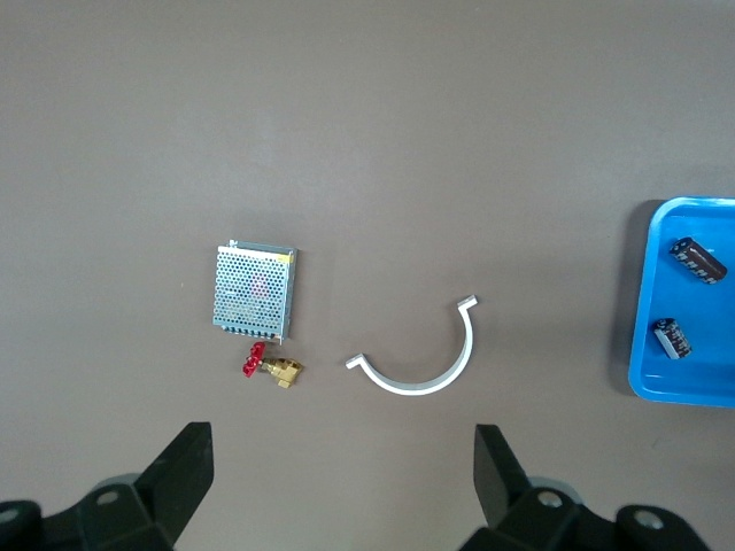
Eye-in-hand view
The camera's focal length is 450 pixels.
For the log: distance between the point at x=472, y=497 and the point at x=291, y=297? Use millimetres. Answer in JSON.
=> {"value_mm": 395}
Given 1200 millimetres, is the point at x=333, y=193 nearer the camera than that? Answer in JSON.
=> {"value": true}
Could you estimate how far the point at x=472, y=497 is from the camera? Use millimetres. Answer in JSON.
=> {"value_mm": 651}
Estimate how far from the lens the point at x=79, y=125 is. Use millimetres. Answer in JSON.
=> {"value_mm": 624}
